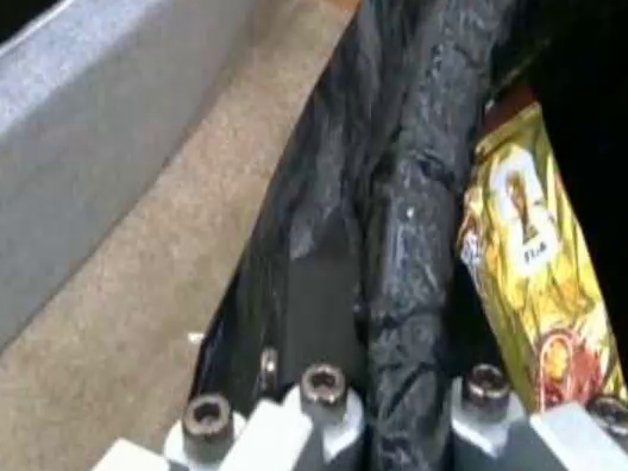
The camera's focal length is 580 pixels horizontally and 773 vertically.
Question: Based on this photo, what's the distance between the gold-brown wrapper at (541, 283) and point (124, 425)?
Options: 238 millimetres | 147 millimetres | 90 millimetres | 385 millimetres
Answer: 385 millimetres

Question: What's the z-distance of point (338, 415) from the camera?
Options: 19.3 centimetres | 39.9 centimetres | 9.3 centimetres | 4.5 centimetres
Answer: 9.3 centimetres

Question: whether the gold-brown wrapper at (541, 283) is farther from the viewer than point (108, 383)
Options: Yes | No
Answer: No

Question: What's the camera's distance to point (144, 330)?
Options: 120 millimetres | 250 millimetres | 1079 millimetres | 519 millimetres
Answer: 519 millimetres

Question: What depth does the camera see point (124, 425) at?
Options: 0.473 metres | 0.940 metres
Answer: 0.473 metres

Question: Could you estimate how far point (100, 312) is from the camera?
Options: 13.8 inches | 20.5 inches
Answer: 20.5 inches

